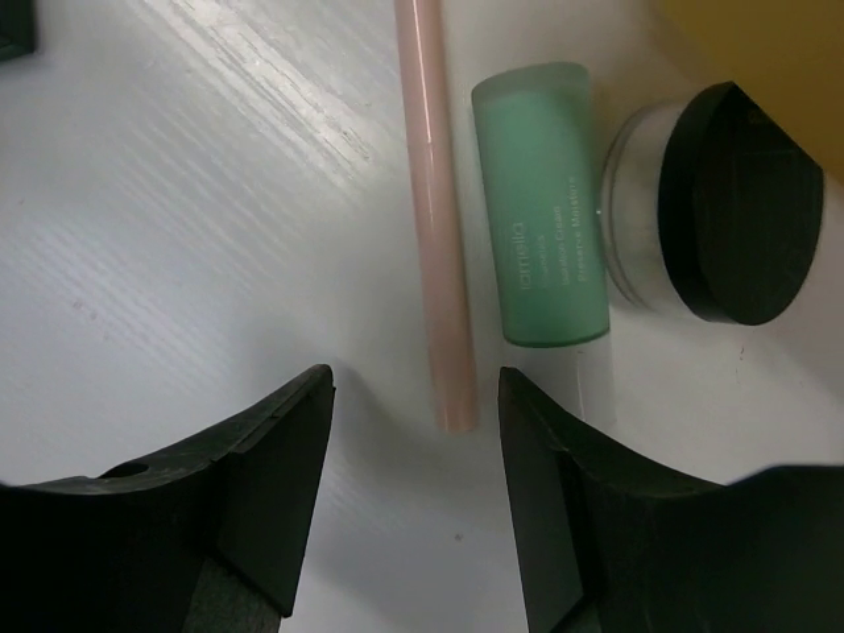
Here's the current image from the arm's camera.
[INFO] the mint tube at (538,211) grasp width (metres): 0.03
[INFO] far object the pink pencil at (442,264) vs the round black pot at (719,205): pink pencil
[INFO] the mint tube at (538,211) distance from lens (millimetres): 132
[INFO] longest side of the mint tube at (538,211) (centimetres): 7
